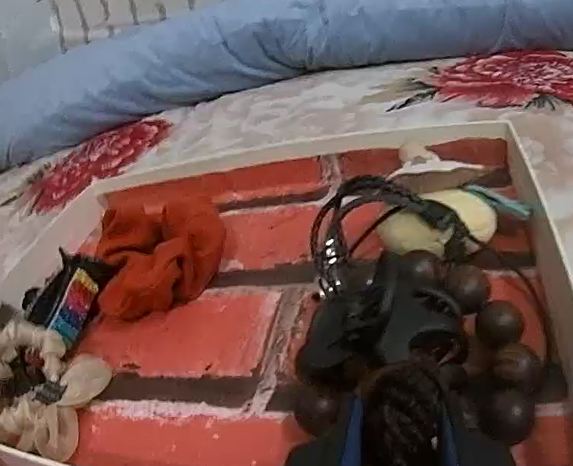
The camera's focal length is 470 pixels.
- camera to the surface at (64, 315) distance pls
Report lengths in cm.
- Its depth is about 23 cm.
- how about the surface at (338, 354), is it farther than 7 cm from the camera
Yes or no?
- yes
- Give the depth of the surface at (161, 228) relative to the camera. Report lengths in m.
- Roughly 0.26 m from the viewpoint.
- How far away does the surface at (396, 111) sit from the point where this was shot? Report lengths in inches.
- 16 in.
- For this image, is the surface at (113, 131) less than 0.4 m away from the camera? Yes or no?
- no
